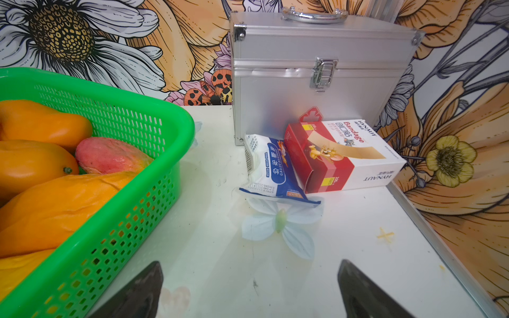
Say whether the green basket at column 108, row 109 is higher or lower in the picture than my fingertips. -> higher
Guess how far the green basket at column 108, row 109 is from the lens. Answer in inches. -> 9.5
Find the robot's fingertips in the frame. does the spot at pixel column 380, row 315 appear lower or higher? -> lower
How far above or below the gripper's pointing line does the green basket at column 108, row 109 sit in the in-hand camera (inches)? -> up: 1.7
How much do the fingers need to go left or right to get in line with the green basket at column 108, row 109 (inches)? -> left: 7.6
